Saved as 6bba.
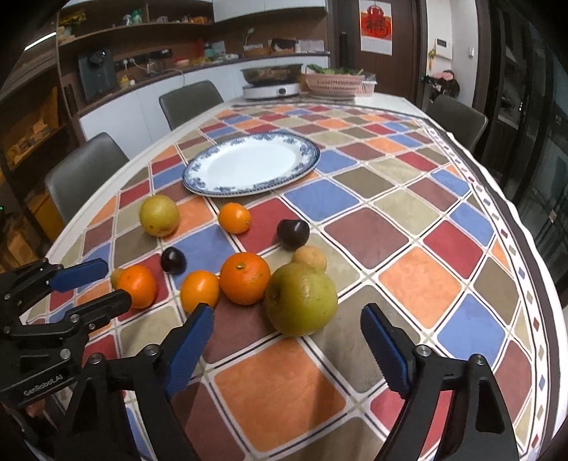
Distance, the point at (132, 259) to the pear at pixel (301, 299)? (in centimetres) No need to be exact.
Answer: 21 centimetres.
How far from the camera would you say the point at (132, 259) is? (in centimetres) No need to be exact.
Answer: 21 centimetres.
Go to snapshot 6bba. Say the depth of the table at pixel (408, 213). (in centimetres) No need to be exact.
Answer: 23 centimetres.
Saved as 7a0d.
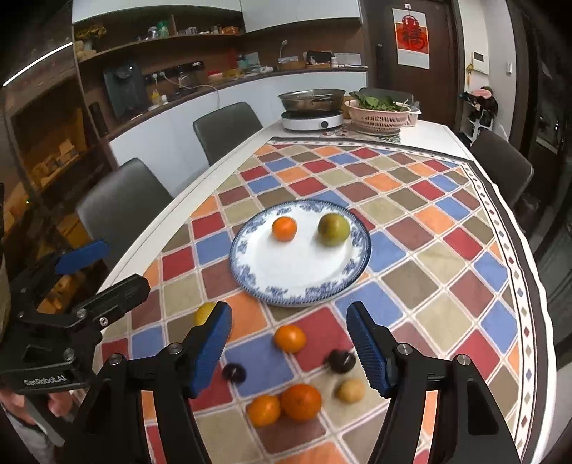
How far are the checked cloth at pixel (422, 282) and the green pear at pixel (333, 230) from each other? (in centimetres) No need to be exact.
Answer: 15 centimetres.
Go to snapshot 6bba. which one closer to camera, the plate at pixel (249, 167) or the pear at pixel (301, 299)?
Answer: The pear.
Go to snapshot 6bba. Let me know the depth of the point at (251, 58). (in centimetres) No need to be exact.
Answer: 143 centimetres.
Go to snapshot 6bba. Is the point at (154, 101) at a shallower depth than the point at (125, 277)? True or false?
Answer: False.
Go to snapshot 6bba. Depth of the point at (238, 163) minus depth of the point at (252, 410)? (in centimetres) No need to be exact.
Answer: 21 centimetres.
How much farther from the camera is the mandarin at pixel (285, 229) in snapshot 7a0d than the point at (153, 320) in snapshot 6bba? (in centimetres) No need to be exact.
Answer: 18 centimetres.
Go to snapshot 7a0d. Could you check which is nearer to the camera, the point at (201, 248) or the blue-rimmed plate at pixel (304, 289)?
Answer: The blue-rimmed plate at pixel (304, 289).
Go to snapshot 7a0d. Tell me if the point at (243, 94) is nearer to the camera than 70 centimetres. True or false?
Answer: False.
